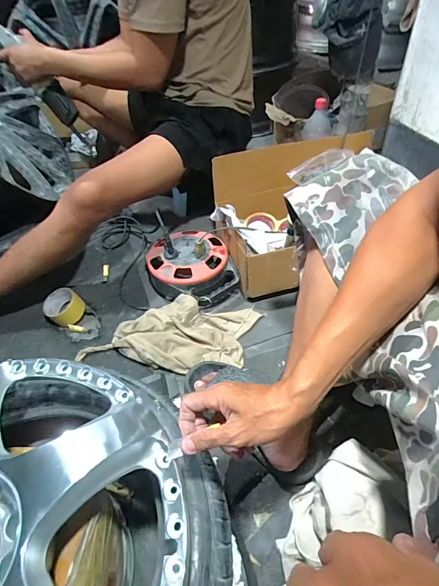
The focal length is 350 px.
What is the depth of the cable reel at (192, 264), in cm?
90.9
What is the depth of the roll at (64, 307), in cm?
87.4
